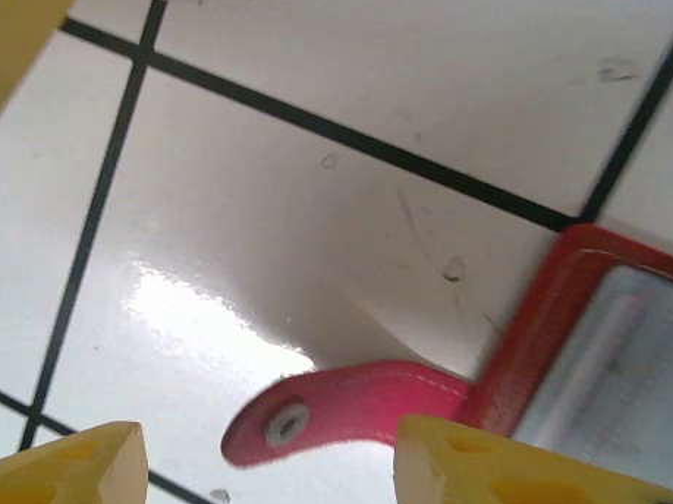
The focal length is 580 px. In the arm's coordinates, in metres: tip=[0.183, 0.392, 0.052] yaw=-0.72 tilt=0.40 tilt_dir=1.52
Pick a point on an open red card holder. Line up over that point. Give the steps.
Open red card holder: pixel (631, 362)
Spot straight below the gripper: (287, 412)
Offset right in the picture ≈ 0.062 m
Offset up in the picture ≈ 0.007 m
Picture right, in the arm's axes = (cos(yaw), sin(yaw)) = (cos(-0.72), sin(-0.72)) = (0.752, -0.659)
Picture up, in the arm's axes = (-sin(yaw), cos(yaw)) = (0.659, 0.752)
Move = offset right × picture right + offset up × picture up = 0.062 × (0.752, -0.659) + 0.007 × (0.659, 0.752) = (0.051, -0.036) m
New position = tip + move = (0.183, 0.392) + (0.051, -0.036) = (0.234, 0.356) m
Distance to move = √(0.051² + (-0.036)²) = 0.062 m
Lined up to begin with (within 0.02 m)? 0.062 ≥ 0.02, so no
